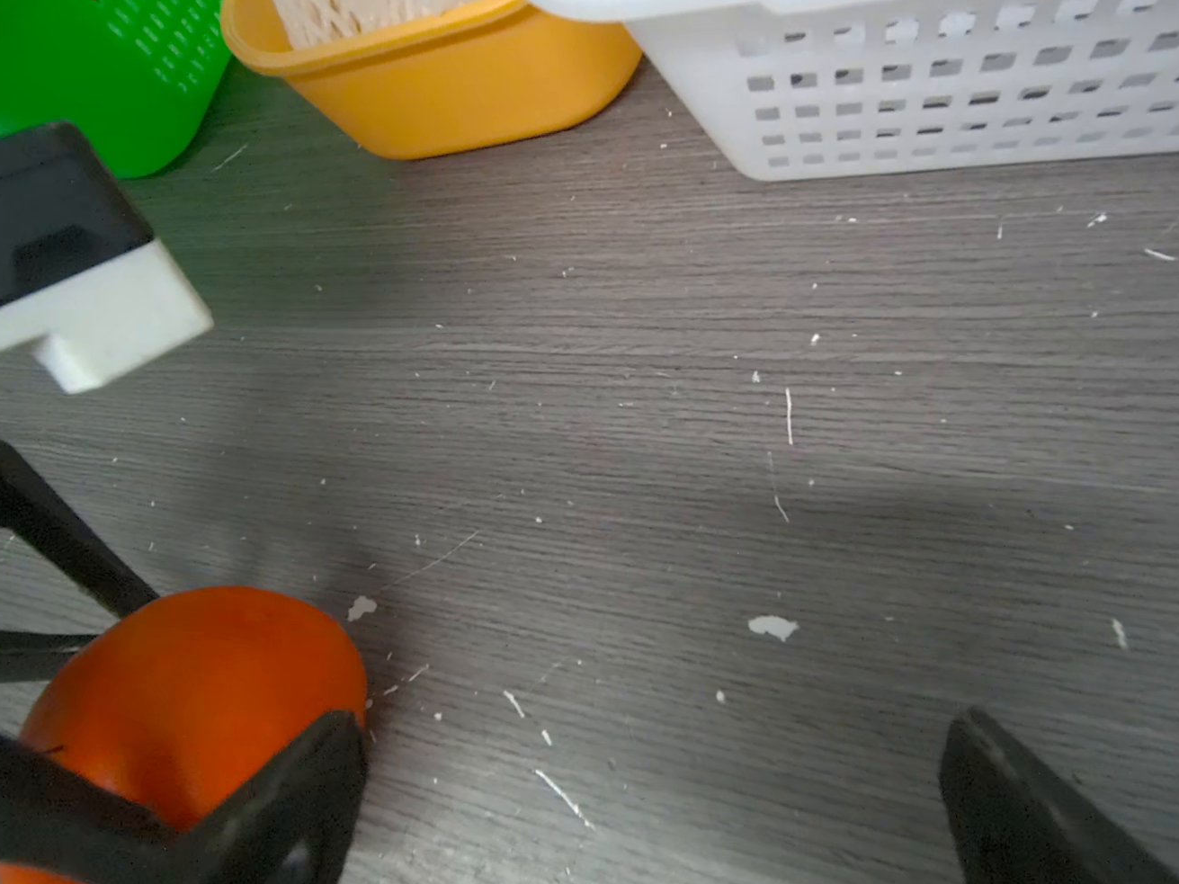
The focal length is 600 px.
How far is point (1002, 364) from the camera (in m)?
0.169
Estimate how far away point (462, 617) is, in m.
0.192
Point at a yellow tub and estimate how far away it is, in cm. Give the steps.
Pixel: (437, 83)
Edges: (222, 32), (616, 96)
Size in the image = √((616 - 222)² + (96 - 32)²) = 399 px
Real size ≈ 14.5 cm
Depth = focal length · real size / size in the image = 600 · 14.5 / 399 = 21.8 cm
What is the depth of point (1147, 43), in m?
0.124
